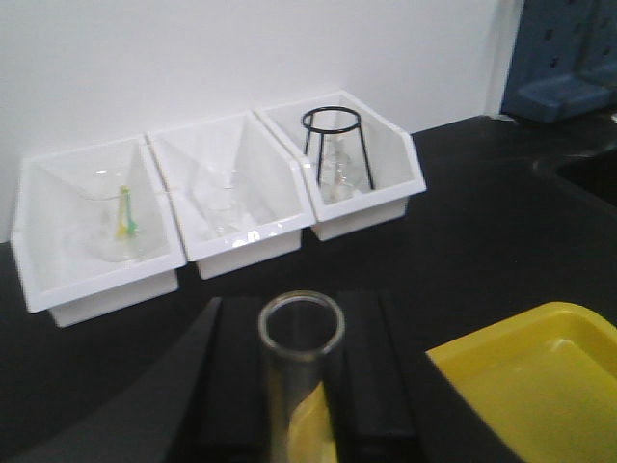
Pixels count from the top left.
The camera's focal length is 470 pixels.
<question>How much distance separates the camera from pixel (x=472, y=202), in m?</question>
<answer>0.682 m</answer>
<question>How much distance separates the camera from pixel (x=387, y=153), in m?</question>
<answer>0.656 m</answer>
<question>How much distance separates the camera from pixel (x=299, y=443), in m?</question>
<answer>0.096 m</answer>
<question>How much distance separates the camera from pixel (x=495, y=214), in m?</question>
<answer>0.655 m</answer>
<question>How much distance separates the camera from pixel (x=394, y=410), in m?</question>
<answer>0.077 m</answer>
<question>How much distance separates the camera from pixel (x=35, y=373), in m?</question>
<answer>0.480 m</answer>
